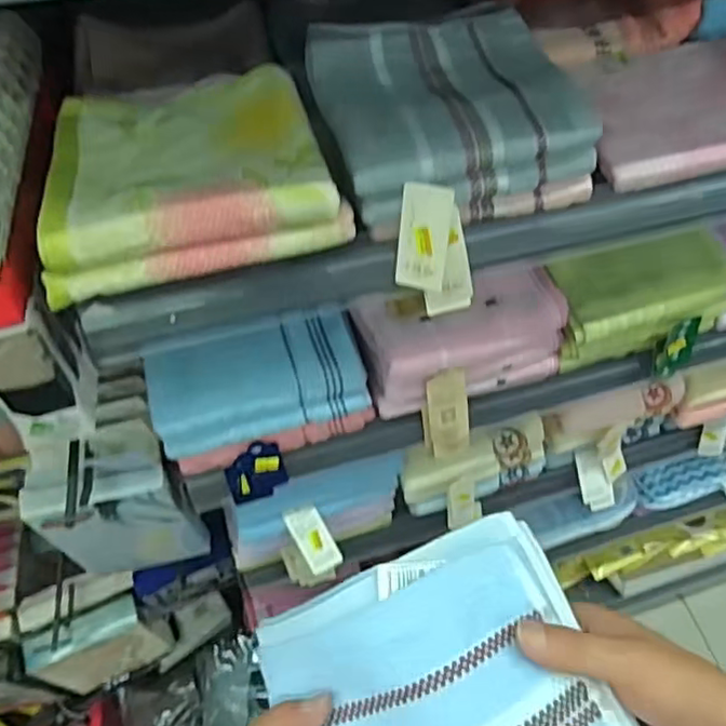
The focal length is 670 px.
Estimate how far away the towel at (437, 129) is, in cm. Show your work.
Edges: (315, 120), (601, 120)
Physical size ≈ 22.0 cm
Apparent size = 601 - 315 = 286 px
Depth = focal length × physical size / apparent size = 670 × 22.0 / 286 = 51.5 cm
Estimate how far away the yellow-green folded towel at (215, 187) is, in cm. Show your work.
Edges: (42, 279), (352, 209)
Physical size ≈ 22.5 cm
Apparent size = √((352 - 42)² + (279 - 209)²) = 318 px
Depth = focal length × physical size / apparent size = 670 × 22.5 / 318 = 47.4 cm
